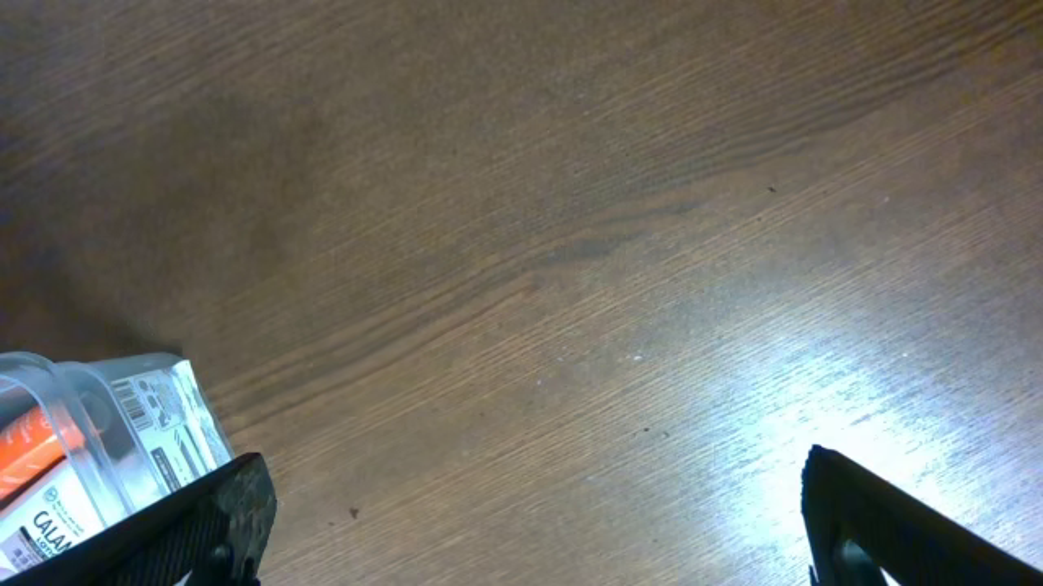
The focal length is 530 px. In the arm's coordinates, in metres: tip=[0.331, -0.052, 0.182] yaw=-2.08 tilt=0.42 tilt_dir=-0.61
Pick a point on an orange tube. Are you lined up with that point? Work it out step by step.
Orange tube: at (30, 446)
Spot straight below the gripper: (502, 353)
Offset right in the image ≈ -0.224 m
Offset up in the image ≈ -0.042 m
Image right, in the arm's axes = (cos(yaw), sin(yaw)) = (cos(-2.08), sin(-2.08)) = (-0.487, -0.873)
Image up, in the arm's axes = (-sin(yaw), cos(yaw)) = (0.873, -0.487)
Move = offset right * image right + offset up * image up = -0.224 * (-0.487, -0.873) + (-0.042) * (0.873, -0.487) = (0.072, 0.216) m
New position = tip + move = (0.331, -0.052) + (0.072, 0.216) = (0.403, 0.164) m
Distance to move = sqrt(0.072^2 + 0.216^2) = 0.228 m
Lined up (within 0.02 m)? 0.228 >= 0.02, so no
